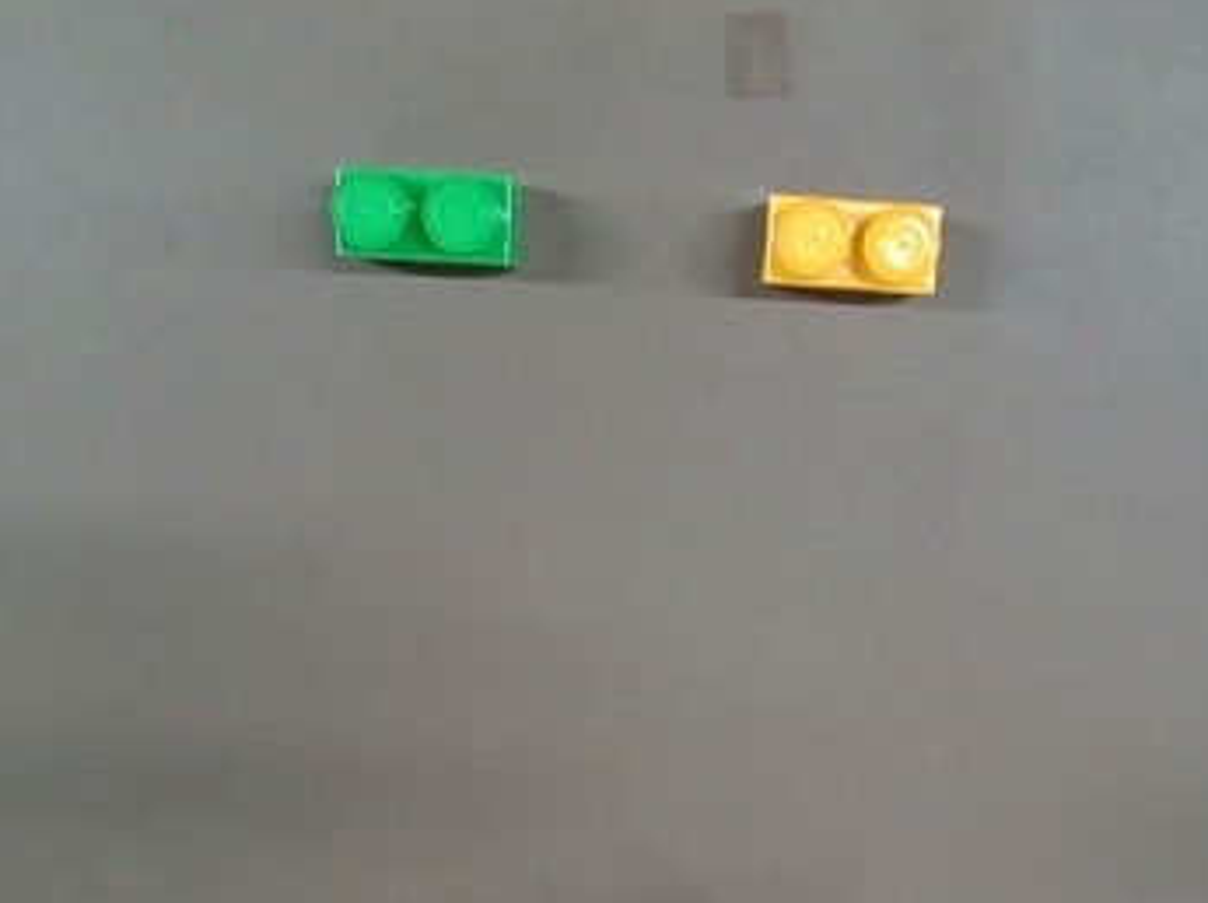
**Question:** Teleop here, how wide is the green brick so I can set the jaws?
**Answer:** 32 millimeters

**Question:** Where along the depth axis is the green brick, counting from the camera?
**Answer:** 476 millimeters

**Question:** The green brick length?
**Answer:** 64 millimeters

